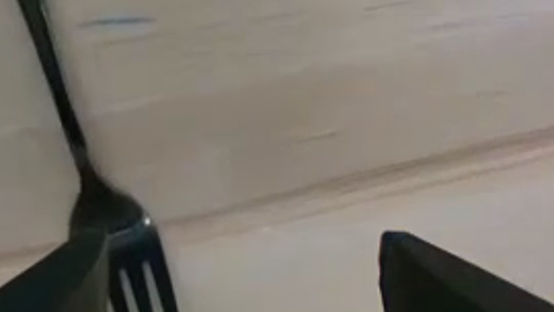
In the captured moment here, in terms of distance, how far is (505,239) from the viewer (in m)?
0.197

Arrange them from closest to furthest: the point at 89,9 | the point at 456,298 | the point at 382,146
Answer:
the point at 456,298 → the point at 89,9 → the point at 382,146

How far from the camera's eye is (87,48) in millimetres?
160

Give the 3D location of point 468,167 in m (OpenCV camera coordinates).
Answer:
(0.051, 0.003, 0.189)

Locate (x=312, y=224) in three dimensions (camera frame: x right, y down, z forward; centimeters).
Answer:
(0.9, 1.9, 18.4)

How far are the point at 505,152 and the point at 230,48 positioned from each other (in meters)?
0.081

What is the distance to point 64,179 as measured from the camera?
16.7cm

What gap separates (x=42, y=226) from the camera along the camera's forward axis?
0.554 feet

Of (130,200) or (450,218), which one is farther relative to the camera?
(450,218)

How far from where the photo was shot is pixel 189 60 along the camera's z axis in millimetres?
166

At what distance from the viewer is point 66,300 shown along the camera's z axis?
76 millimetres

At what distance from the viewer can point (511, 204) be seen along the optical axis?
0.195 m

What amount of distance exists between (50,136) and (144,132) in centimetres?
2.4

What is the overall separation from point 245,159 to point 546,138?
0.083 m

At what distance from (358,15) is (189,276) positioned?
82mm

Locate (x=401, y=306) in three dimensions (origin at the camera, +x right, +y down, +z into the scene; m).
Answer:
(0.017, 0.022, 0.100)

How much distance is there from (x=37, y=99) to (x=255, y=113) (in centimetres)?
5.6

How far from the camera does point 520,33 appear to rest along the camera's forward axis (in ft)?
0.597

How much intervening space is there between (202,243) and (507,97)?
0.296 ft

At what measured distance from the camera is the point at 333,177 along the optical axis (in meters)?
0.182

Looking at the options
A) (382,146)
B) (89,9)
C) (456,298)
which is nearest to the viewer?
(456,298)

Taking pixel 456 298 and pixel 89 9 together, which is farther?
pixel 89 9
